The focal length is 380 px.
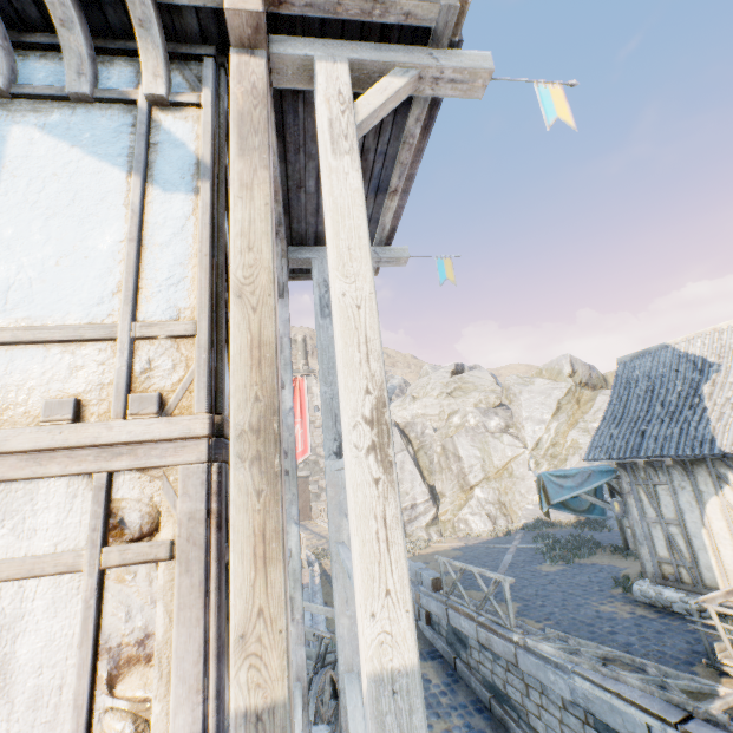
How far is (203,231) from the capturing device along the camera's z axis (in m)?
2.42

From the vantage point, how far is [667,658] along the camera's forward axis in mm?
6866

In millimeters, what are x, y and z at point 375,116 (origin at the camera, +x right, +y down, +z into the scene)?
(71, -1915, 2874)

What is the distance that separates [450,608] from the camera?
10220 mm

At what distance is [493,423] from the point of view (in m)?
34.7

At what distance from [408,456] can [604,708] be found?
32.0 m

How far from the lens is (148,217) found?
8.00ft

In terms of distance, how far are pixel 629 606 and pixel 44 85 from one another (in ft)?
43.8

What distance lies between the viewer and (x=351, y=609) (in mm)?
4223

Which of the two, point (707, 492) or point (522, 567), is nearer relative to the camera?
point (707, 492)

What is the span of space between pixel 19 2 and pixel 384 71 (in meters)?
2.52

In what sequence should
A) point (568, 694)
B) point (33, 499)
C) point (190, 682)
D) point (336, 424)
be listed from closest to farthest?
point (190, 682) → point (33, 499) → point (336, 424) → point (568, 694)

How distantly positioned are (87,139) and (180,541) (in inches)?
105

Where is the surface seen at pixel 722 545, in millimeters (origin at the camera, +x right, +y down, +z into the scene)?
(7568, 3808, 8142)

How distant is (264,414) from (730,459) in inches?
404

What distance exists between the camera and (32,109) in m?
2.54

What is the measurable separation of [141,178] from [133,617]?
8.42 ft

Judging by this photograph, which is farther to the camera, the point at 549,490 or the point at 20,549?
the point at 549,490

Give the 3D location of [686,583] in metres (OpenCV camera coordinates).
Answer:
(7.35, 4.99, 8.80)

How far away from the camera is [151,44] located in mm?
2563

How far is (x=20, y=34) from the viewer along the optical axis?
2637 millimetres

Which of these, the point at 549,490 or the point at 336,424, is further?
the point at 549,490

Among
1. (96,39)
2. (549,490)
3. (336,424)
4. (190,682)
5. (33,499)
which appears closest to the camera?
(190,682)
